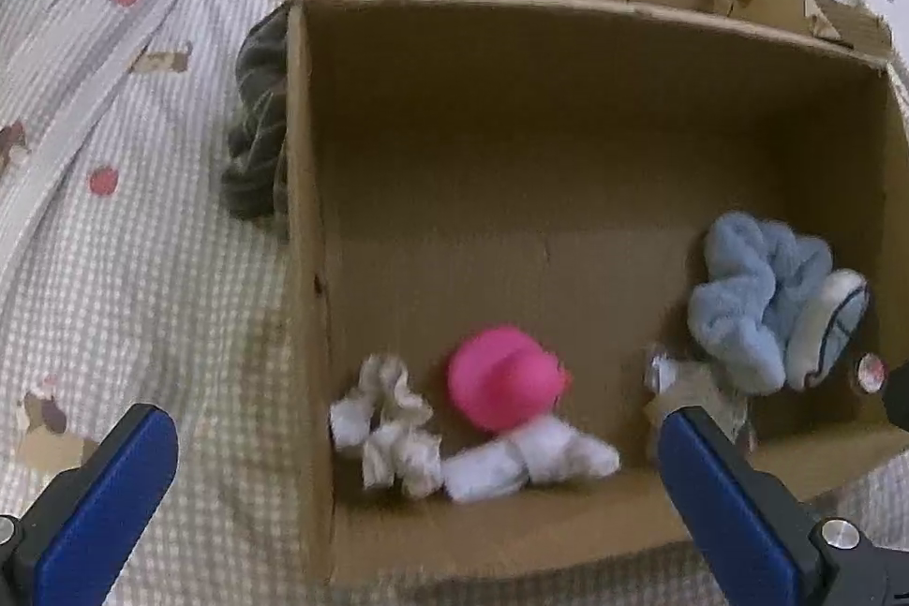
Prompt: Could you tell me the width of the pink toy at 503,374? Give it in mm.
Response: Roughly 48 mm

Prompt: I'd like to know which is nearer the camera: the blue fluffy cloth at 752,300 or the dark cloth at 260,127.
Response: The blue fluffy cloth

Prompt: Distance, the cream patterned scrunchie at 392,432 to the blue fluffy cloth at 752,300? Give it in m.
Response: Roughly 0.180 m

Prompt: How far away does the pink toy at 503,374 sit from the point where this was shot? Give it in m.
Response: Roughly 0.228 m

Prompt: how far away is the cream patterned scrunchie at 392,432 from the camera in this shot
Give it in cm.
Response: Roughly 21.9 cm

